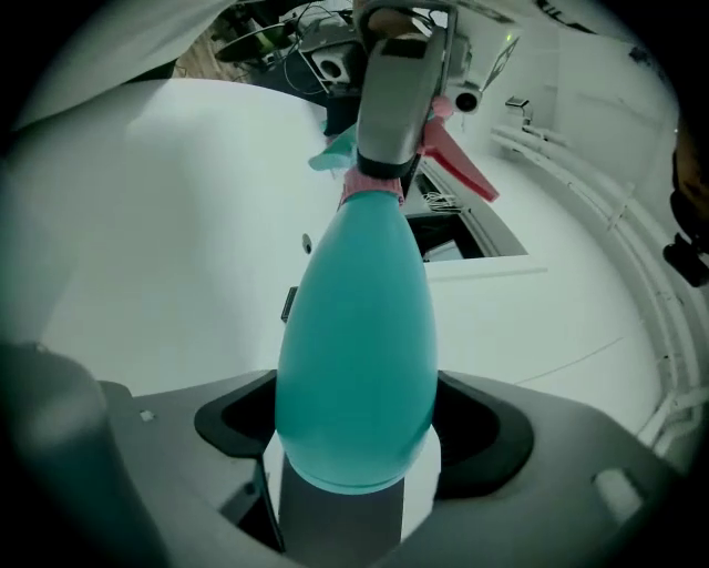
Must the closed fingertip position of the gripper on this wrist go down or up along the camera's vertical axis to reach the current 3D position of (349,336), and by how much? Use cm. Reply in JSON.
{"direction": "up", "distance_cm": 3.2}

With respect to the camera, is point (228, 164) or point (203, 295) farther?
point (228, 164)

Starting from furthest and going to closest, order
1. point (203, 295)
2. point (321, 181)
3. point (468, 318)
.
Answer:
point (321, 181)
point (468, 318)
point (203, 295)

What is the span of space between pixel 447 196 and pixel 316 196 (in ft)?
4.25

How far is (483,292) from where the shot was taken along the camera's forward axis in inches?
23.76

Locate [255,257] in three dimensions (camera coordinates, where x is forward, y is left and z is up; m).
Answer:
(0.294, 0.193, 0.050)

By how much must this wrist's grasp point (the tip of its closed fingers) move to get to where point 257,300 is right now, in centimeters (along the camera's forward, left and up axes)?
(18.3, 17.7, 2.2)

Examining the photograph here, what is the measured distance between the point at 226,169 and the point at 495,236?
1320mm

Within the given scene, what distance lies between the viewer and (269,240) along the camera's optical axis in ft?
1.11

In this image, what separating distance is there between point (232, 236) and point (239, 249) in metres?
0.03

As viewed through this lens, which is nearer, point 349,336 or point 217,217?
point 349,336

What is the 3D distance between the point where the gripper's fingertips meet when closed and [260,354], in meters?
0.25

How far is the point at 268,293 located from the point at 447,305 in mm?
622

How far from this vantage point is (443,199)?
1336 mm

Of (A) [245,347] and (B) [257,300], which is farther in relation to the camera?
(B) [257,300]

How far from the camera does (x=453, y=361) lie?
49.0 centimetres

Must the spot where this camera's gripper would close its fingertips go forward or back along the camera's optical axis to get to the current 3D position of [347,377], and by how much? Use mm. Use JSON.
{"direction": "back", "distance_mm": 45}

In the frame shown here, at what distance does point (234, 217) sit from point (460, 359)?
725mm

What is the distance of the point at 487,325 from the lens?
0.52 m

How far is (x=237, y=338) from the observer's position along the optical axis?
23.1 cm

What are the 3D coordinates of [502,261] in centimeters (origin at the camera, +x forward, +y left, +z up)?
(63.9, -70.2, 10.6)

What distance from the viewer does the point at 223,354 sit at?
199 millimetres

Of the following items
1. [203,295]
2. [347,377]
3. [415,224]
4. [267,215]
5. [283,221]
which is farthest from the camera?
[415,224]

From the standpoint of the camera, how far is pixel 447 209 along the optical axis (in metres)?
1.27

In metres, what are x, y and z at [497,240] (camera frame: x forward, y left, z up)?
(0.855, -0.912, 0.276)

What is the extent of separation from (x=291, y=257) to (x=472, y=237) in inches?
47.82

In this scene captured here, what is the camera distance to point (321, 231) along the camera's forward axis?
0.64 meters
